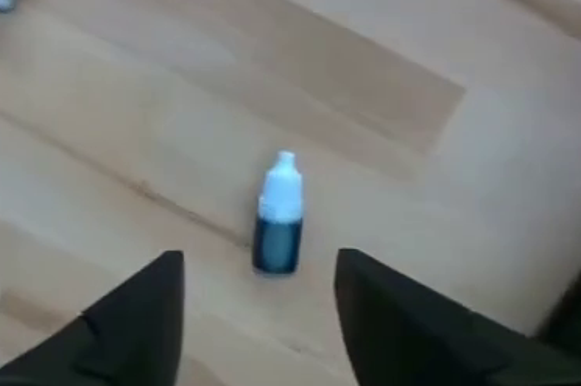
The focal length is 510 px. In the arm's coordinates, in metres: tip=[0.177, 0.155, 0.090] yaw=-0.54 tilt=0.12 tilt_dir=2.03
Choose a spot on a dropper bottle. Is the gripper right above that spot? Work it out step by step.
Dropper bottle: at (279, 207)
Spot straight below the gripper: (276, 170)
Offset right in the picture ≈ 0.001 m
Offset up in the picture ≈ -0.013 m
Picture right, in the arm's axes = (cos(yaw), sin(yaw)) = (cos(-0.54), sin(-0.54)) = (0.858, -0.514)
Picture up, in the arm's axes = (-sin(yaw), cos(yaw)) = (0.514, 0.858)
Move = offset right × picture right + offset up × picture up = 0.001 × (0.858, -0.514) + (-0.013) × (0.514, 0.858) = (-0.006, -0.012) m
New position = tip + move = (0.177, 0.155) + (-0.006, -0.012) = (0.171, 0.143) m
Length of the move = √((-0.006)² + (-0.012)²) = 0.013 m
Lined up (within 0.02 m)? 0.013 < 0.02, so yes
